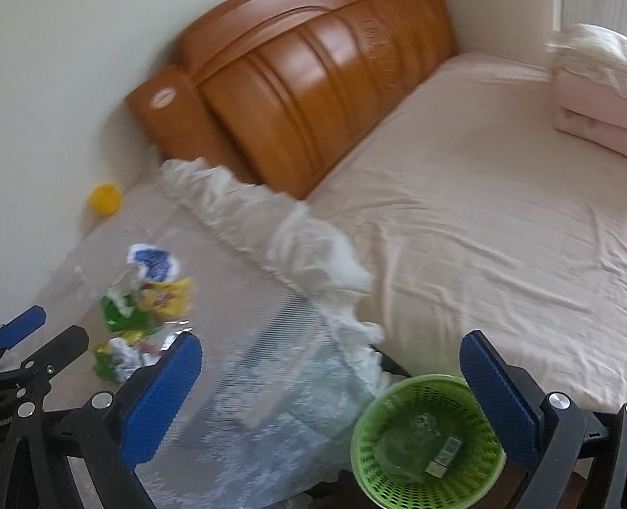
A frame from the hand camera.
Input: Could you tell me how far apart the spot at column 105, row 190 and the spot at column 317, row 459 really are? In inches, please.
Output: about 29.1 inches
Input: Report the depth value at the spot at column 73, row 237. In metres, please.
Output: about 0.610 metres
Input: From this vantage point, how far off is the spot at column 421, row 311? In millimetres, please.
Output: about 606 millimetres
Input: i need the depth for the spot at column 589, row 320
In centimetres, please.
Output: about 45.2 centimetres
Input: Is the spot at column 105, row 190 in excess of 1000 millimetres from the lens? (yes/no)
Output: no
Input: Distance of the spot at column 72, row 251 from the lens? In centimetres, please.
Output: about 60.8 centimetres
